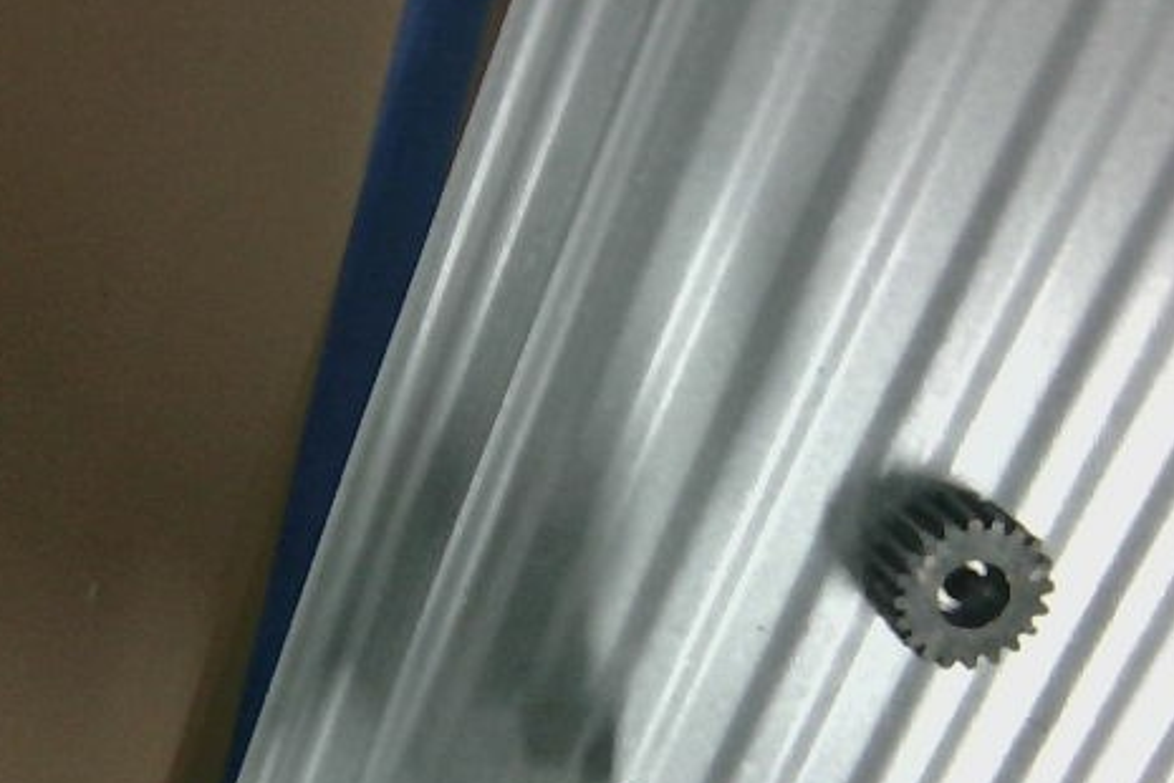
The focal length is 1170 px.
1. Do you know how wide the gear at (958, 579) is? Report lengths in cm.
2.3
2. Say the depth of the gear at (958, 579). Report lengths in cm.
15.1
